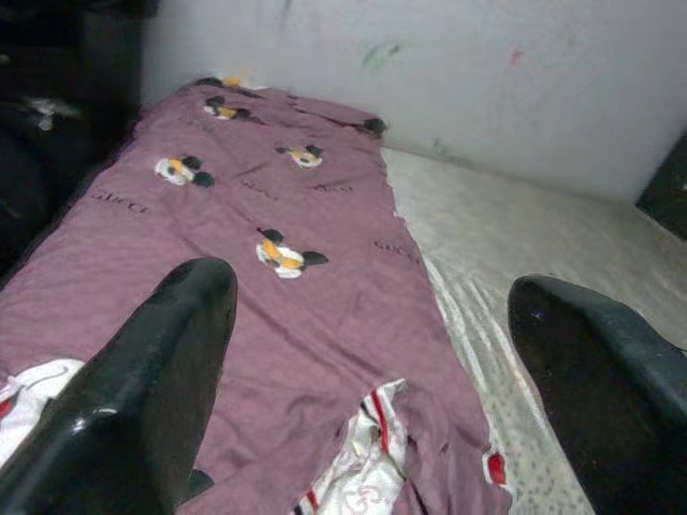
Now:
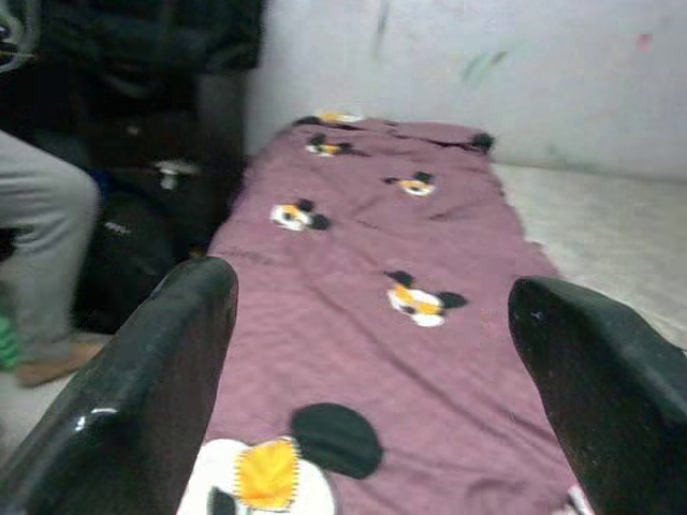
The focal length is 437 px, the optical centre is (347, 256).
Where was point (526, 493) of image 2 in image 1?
[338, 407]
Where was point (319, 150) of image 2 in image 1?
[216, 112]
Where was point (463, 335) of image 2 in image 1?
[317, 287]
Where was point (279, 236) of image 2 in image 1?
[159, 188]
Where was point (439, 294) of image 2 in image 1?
[304, 252]
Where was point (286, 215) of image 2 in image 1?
[170, 169]
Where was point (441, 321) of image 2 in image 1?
[300, 274]
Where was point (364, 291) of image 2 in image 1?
[233, 243]
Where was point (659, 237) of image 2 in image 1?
[508, 226]
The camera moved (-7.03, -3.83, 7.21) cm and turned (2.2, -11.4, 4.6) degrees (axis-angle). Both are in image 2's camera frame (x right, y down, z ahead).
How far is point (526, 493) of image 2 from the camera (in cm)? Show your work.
Same point in image 1: (338, 407)
Lens distortion: small
Corrected for the turn = (338, 407) rotated by (-2.2, 11.4, -4.6) degrees = (440, 426)
Disparity in x = 440 - 526 = -86 px
Pixels from centre = 440 - 347 = 93 px
Depth = (focal length × move right - pixels from centre × move ahead) / disparity = (437 × (-7.03) - 93 × 7.21) / (-86) = (-3072.11 - 670.53) / (-86) = -3742.64 / (-86) = 43.5 cm
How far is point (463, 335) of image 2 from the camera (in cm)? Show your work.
Same point in image 1: (317, 287)
Lens distortion: small
Corrected for the turn = (317, 287) rotated by (-2.2, 11.4, -4.6) degrees = (408, 303)
Disparity in x = 408 - 463 = -55 px
Pixels from centre = 408 - 347 = 61 px
Depth = (focal length × move right - pixels from centre × move ahead) / disparity = (437 × (-7.03) - 61 × 7.21) / (-55) = (-3072.11 - 439.81) / (-55) = -3511.92 / (-55) = 63.9 cm
